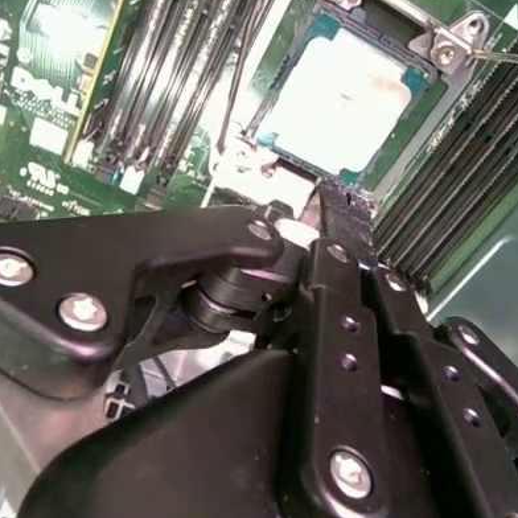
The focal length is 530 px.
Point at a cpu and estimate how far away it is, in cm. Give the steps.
Position in the image: (340, 101)
Edges: (306, 161), (374, 47)
Apparent span = sqrt((374 - 306)^2 + (161 - 47)^2) = 133 px
Physical span ≈ 4.8 cm
Distance = focal length * physical span / apparent span = 530 * 4.8 / 133 = 19.1 cm
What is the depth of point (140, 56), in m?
0.19
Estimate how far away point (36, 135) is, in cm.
21.0
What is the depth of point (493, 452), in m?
0.08
